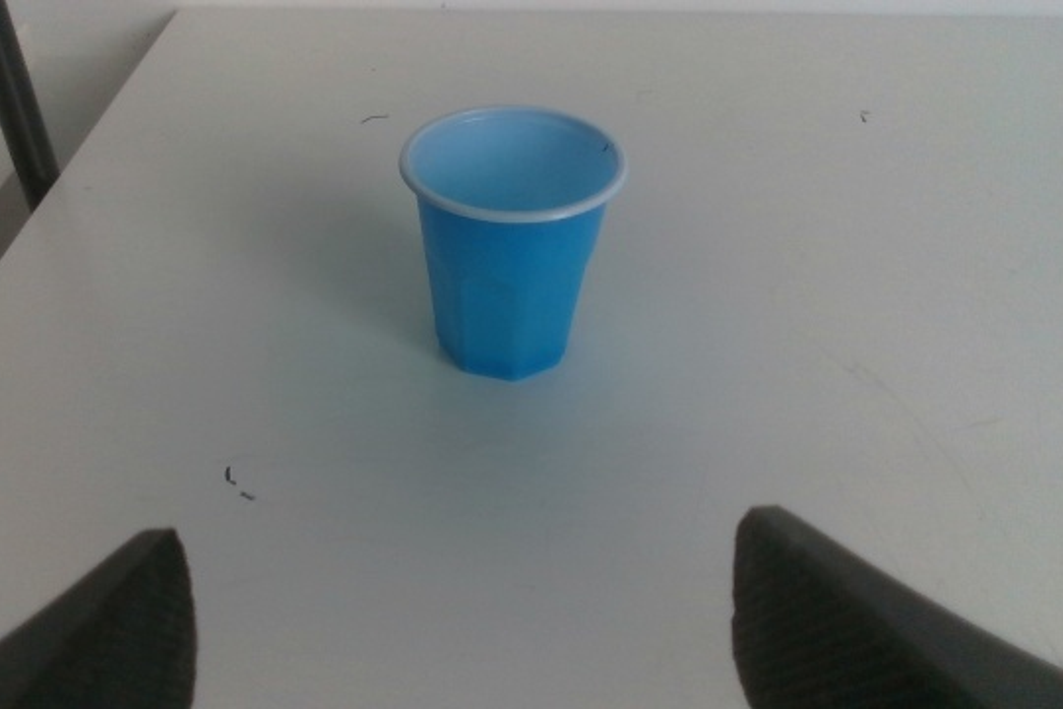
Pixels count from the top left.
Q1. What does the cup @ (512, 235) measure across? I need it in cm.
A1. 6 cm.

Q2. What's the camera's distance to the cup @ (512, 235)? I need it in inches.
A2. 11 in.

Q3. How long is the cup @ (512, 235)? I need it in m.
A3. 0.09 m.

